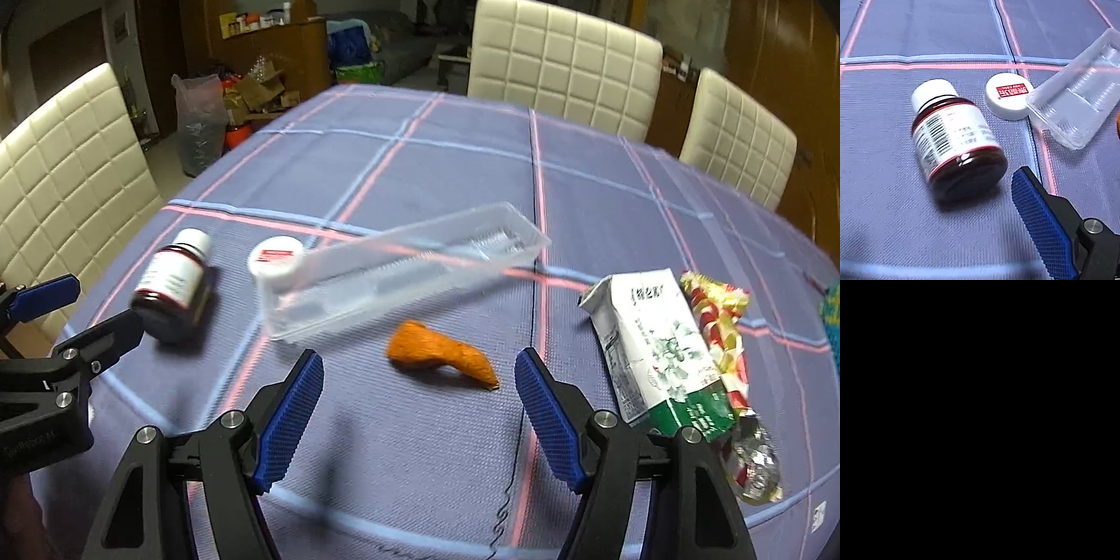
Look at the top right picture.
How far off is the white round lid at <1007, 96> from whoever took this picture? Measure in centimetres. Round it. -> Roughly 20 cm.
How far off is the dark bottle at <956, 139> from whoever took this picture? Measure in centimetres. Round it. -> Roughly 13 cm.
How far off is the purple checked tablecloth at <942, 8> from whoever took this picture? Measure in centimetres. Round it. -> Roughly 28 cm.
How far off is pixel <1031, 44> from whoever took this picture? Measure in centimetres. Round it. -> Roughly 26 cm.
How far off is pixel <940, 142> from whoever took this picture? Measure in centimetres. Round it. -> Roughly 14 cm.
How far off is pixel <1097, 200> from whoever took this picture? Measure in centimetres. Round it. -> Roughly 17 cm.
